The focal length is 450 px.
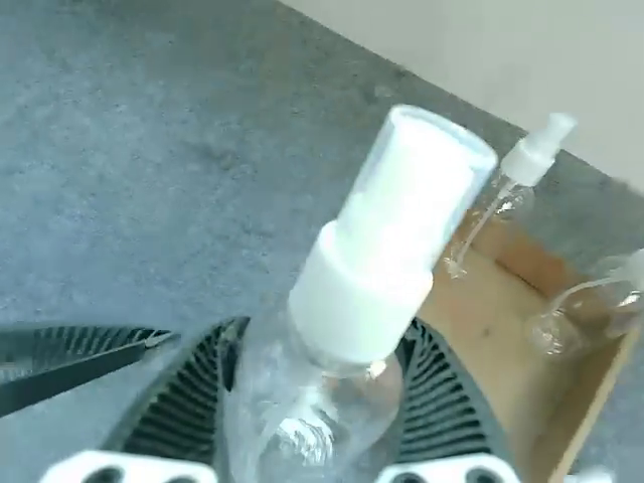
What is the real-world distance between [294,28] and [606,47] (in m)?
0.293

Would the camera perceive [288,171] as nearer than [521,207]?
No

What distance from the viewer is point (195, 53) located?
45.0 centimetres

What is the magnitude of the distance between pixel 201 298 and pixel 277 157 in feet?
0.460

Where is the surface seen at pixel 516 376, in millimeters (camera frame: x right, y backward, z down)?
(124, -308, 91)

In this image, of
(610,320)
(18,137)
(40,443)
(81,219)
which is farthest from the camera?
(18,137)

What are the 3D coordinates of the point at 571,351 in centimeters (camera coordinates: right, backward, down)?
(16.7, -32.0, 7.7)

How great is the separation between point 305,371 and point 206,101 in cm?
36.6

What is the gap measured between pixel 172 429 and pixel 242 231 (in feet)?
0.891

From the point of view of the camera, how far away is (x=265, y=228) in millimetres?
353

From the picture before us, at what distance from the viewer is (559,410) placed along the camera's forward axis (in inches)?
11.59

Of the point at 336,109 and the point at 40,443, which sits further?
the point at 336,109

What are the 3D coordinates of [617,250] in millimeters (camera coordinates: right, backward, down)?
(230, -369, 6)

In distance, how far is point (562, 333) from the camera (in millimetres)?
325

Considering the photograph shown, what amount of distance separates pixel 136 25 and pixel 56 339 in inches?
16.28

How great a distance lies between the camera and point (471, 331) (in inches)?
12.70

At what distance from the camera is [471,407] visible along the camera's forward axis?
9.2cm

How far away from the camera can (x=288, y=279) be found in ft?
1.092

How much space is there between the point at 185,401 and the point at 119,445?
15mm

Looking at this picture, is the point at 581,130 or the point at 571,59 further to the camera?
the point at 581,130

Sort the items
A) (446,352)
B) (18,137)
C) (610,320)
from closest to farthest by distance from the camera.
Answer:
(446,352)
(610,320)
(18,137)

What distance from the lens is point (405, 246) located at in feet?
0.279

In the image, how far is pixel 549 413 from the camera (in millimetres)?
298
